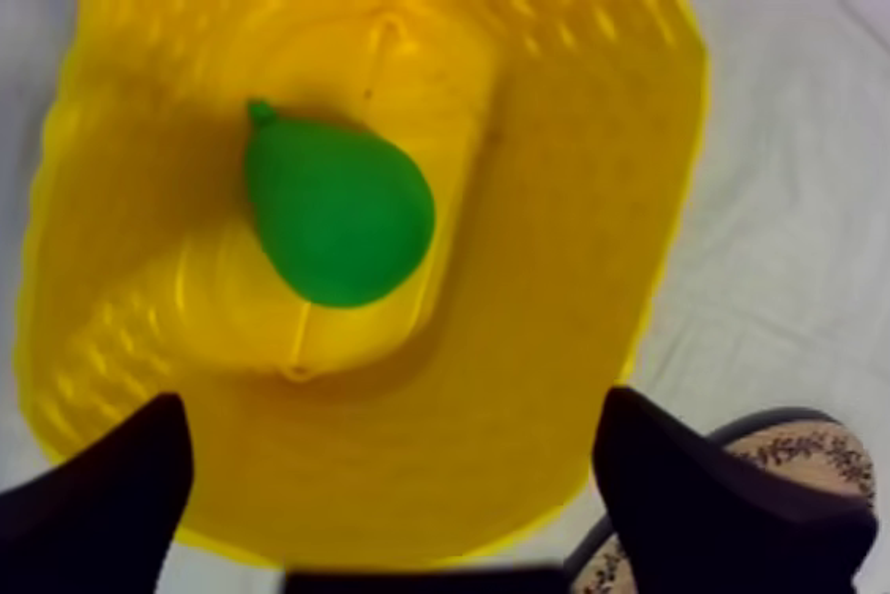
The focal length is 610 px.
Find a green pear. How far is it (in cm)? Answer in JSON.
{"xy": [335, 207], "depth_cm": 20.5}
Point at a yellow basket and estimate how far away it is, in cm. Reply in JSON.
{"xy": [553, 269], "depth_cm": 22.9}
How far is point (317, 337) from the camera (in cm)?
27.9
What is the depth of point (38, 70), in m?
0.235
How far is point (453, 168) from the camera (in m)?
0.268
